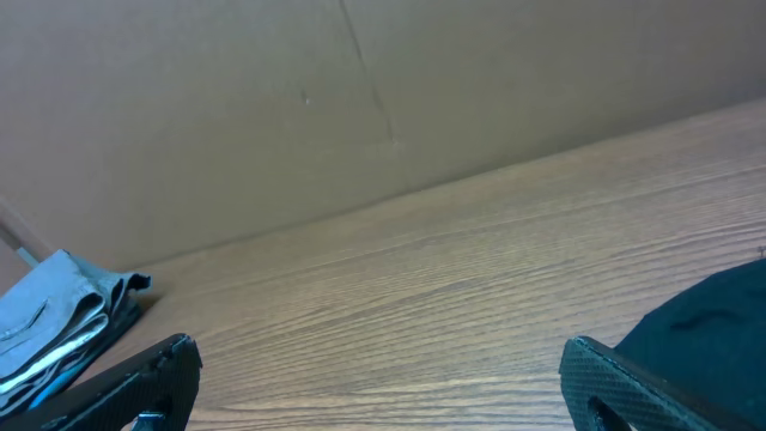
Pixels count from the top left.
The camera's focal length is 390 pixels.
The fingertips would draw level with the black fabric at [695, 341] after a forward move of 12.2 cm.
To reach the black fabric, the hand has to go right.
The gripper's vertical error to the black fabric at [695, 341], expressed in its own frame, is 10.8 cm down.
